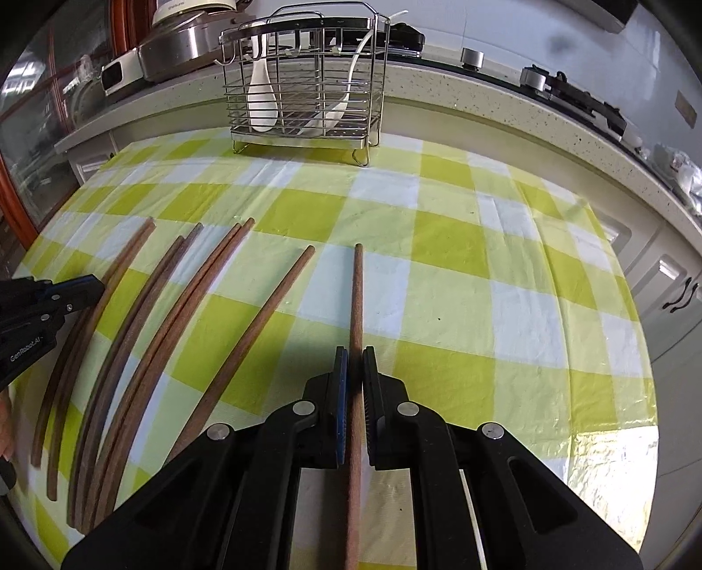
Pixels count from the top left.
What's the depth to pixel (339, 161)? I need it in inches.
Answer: 9.9 inches
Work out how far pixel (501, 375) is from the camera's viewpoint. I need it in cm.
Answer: 12.7 centimeters
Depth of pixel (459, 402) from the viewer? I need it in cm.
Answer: 11.9 centimeters
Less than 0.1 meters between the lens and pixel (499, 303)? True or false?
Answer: false
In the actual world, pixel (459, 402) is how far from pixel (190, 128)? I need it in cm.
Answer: 51.0 centimeters
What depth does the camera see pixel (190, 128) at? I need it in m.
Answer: 0.342 meters
